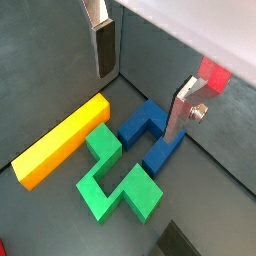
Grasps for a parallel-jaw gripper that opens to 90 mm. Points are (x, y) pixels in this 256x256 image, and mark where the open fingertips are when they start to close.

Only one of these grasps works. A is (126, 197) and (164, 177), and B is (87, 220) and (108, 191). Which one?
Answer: B

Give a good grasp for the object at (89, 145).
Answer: [[83, 214], [105, 188]]

